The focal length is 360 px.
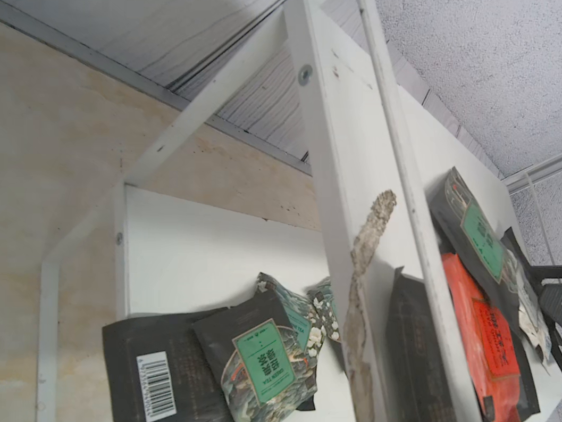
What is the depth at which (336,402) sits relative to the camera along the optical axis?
0.305 metres

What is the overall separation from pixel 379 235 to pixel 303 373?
194mm

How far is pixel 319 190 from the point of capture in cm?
12.8

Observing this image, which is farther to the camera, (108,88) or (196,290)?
(108,88)

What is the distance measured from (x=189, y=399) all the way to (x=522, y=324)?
20.8 cm

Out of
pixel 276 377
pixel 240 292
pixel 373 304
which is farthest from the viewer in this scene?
pixel 240 292

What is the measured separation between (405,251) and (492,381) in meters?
0.067

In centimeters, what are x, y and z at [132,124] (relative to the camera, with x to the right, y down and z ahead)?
(-16.0, -8.9, 48.4)

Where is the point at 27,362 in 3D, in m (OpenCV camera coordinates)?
(-0.195, 0.116, 0.339)

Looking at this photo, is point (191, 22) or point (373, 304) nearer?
point (373, 304)

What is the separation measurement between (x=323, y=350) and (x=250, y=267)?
0.097m

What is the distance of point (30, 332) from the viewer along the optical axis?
0.348m

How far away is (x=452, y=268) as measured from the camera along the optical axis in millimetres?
147

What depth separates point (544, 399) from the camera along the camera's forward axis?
0.184 m

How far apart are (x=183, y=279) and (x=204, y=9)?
29.9 centimetres

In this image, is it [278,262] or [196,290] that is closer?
[196,290]

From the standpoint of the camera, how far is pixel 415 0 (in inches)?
17.44

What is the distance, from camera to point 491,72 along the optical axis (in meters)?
0.531

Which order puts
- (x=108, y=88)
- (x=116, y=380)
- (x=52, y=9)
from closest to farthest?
(x=116, y=380)
(x=52, y=9)
(x=108, y=88)

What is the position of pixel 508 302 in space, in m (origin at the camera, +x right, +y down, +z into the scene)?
(0.127, 0.048, 0.174)

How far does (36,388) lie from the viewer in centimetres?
33.4

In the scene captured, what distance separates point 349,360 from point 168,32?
44.4 centimetres

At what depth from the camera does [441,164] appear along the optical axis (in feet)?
0.664
